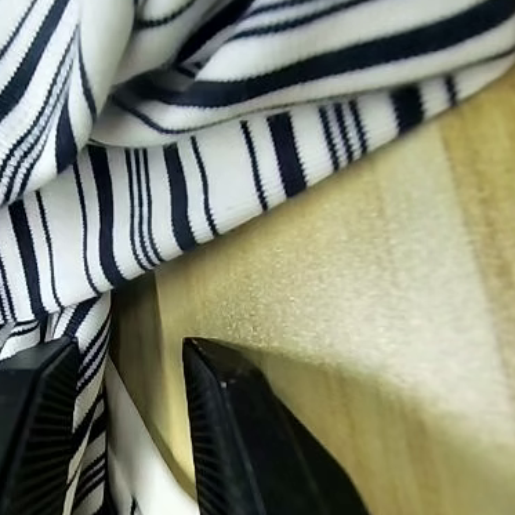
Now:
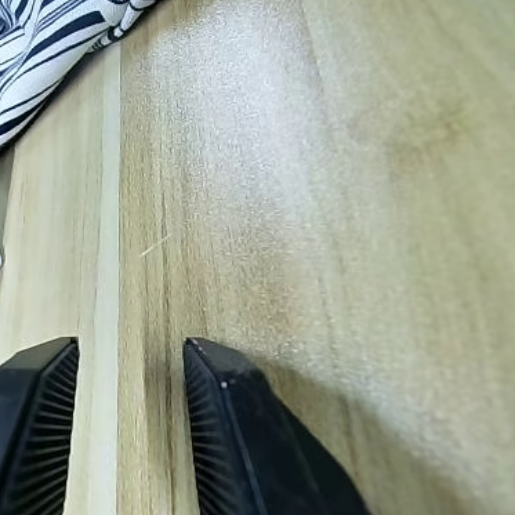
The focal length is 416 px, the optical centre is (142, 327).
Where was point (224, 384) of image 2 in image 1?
on the gripper
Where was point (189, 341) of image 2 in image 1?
on the gripper
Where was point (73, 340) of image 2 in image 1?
on the gripper
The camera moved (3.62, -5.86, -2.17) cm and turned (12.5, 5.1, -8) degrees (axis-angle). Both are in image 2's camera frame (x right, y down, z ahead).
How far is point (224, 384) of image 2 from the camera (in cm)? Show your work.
In image 1: it moves with the camera, so can't triangulate
Estimated depth ≈ 7.5 cm
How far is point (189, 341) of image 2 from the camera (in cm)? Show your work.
In image 1: it moves with the camera, so can't triangulate
Estimated depth ≈ 10.8 cm
